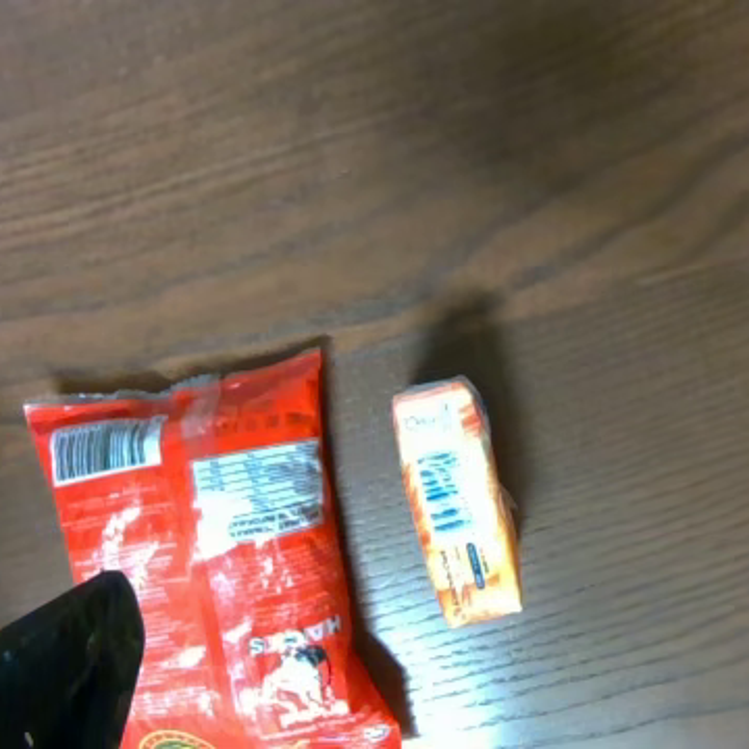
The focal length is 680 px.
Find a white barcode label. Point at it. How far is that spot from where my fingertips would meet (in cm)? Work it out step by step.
Where the fingertips would meet: pixel (460, 619), depth ≈ 9.5 cm
White barcode label: pixel (100, 448), depth ≈ 23.5 cm
Ahead = object depth − fingertip depth = 23.5 − 9.5 = 14.0 cm
Right of the fingertips ≈ -12.6 cm
Down from the fingertips ≈ -0.8 cm
Total distance = √(ahead² + right² + down²) = √(14.0² + (-12.6)² + (-0.8)²) = 18.9 cm
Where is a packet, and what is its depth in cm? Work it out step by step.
Position in the image: (456, 496)
Edge pixels: (427, 385), (489, 619)
Span in pixels = √((489 − 427)² + (619 − 385)²) = 242 px
Real span ≈ 7.6 cm
Distance = focal length × real span ÷ span in pixels = 680 × 7.6 ÷ 242 = 21.4 cm
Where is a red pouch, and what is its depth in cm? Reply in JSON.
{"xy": [184, 469], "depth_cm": 23.2}
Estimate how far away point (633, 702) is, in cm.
25.9
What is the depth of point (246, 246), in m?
0.262
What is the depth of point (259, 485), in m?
0.234
